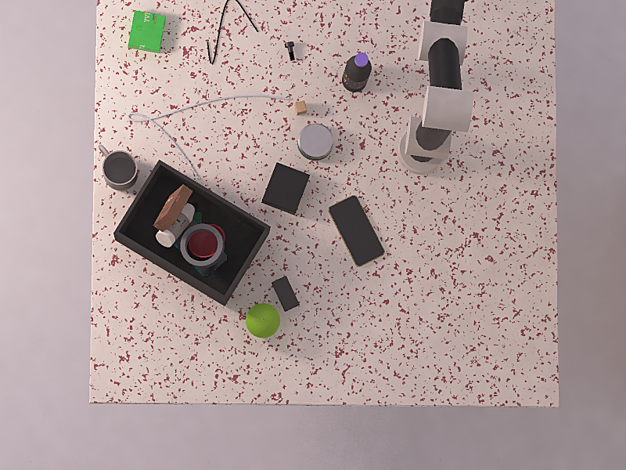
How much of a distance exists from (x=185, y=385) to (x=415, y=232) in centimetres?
64.9

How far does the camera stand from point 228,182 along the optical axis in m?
5.319

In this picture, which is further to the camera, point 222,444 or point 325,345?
point 222,444

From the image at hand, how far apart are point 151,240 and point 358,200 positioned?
0.496 m

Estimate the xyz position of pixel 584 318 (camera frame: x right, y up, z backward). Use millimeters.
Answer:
(723, -222, -6010)

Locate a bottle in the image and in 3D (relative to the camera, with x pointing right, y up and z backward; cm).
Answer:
(178, 225), at (-30.8, 2.2, -519.4)

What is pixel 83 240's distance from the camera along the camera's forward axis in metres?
5.966

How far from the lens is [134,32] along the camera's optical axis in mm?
5326

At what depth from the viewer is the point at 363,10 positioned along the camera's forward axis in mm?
5395

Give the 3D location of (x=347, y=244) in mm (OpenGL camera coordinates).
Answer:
(82, -21, -5306)

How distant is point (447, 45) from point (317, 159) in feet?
1.779

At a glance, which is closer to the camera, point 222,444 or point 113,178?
point 113,178

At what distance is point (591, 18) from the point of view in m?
6.125

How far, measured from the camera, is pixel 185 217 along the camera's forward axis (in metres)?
5.211

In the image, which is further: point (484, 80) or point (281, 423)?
point (281, 423)

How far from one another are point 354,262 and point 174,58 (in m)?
0.644

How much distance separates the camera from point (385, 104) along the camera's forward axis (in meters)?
5.366

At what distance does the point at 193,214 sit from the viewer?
5239 mm
